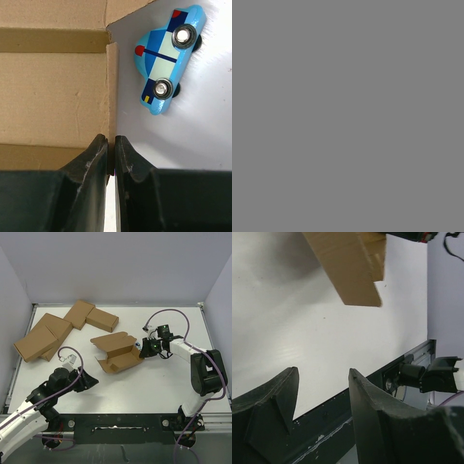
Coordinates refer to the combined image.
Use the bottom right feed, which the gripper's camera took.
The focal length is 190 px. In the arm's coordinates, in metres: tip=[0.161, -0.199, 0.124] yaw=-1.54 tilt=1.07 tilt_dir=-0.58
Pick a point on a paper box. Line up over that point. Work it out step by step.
Paper box: pixel (351, 266)
Spot straight below the gripper: (254, 355)
Error right in the picture ≈ 0.055 m
Error up in the picture ≈ 0.097 m
Picture right, in the arm's axes = (cos(yaw), sin(yaw)) = (cos(-1.54), sin(-1.54)) = (0.031, -1.000)
Picture up, in the arm's axes = (-sin(yaw), cos(yaw)) = (1.000, 0.031)
Move = error right × picture right + error up × picture up = 0.055 × (0.031, -1.000) + 0.097 × (1.000, 0.031) = (0.099, -0.052) m
Target = tip + move = (0.161, -0.199) + (0.099, -0.052) = (0.260, -0.251) m
Length of the move = √(0.099² + (-0.052)²) = 0.112 m
Lined up already (within 0.02 m)? 0.112 ≥ 0.02, so no
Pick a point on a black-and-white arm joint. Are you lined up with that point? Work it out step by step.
Black-and-white arm joint: pixel (442, 377)
Spot straight below the gripper: (254, 355)
Error right in the picture ≈ 0.383 m
Error up in the picture ≈ -0.071 m
Picture right, in the arm's axes = (cos(yaw), sin(yaw)) = (cos(-1.54), sin(-1.54)) = (0.031, -1.000)
Picture up, in the arm's axes = (-sin(yaw), cos(yaw)) = (1.000, 0.031)
Move = error right × picture right + error up × picture up = 0.383 × (0.031, -1.000) + (-0.071) × (1.000, 0.031) = (-0.059, -0.385) m
Target = tip + move = (0.161, -0.199) + (-0.059, -0.385) = (0.102, -0.584) m
Length of the move = √((-0.059)² + (-0.385)²) = 0.389 m
Lined up (within 0.02 m)? 0.389 ≥ 0.02, so no
